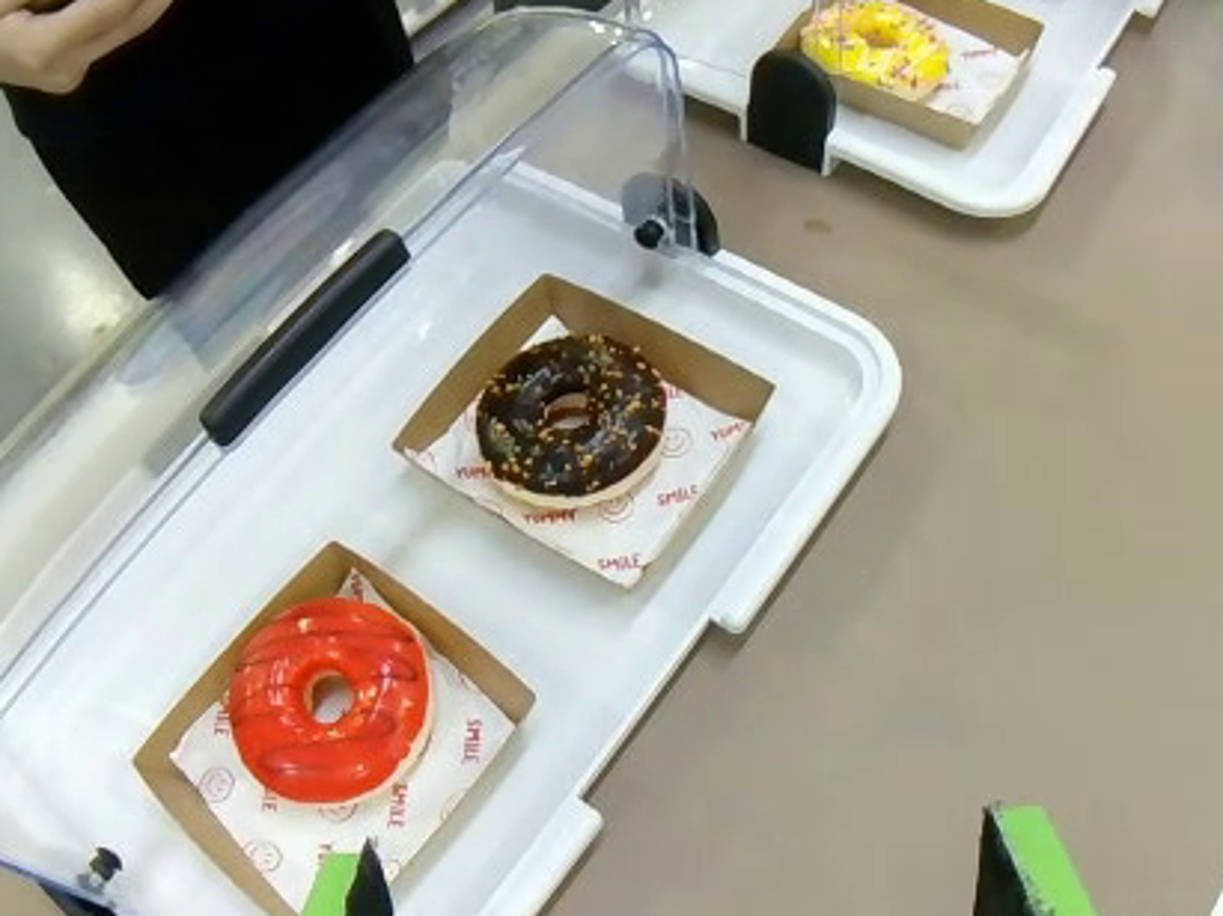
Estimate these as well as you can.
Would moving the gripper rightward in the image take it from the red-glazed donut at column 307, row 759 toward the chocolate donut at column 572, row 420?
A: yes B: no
A
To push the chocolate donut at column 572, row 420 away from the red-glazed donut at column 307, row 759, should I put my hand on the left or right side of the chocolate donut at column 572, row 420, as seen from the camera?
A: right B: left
B
